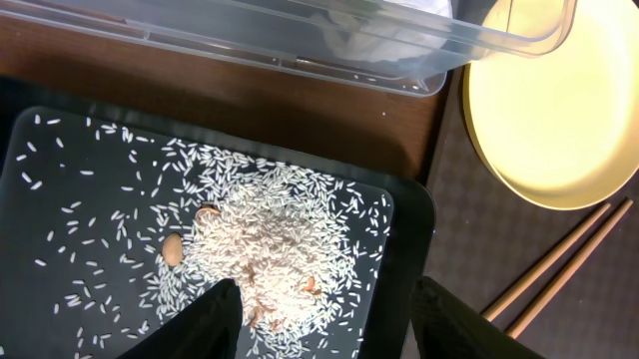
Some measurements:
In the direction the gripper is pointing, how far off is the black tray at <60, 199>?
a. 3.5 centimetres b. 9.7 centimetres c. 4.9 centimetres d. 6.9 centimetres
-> b
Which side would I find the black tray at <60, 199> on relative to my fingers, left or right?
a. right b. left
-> b
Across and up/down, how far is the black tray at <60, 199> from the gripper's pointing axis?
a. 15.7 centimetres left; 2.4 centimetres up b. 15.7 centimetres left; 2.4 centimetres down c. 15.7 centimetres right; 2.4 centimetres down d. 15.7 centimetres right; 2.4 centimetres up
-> b
